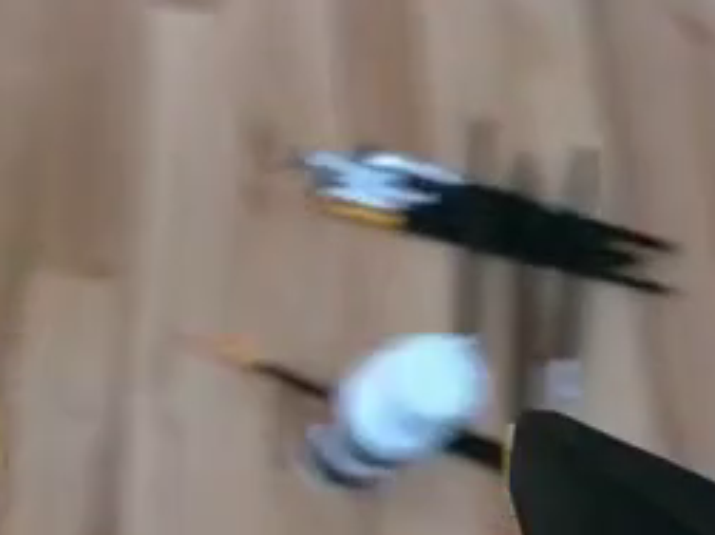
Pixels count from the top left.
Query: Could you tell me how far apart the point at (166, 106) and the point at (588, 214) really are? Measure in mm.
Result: 199 mm
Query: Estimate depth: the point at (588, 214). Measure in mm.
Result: 451 mm
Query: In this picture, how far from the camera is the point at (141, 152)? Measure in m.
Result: 0.396 m
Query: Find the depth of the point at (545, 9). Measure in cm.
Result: 50.2 cm
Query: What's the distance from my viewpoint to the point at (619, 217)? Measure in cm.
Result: 45.7 cm
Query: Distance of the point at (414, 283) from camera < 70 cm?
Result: yes
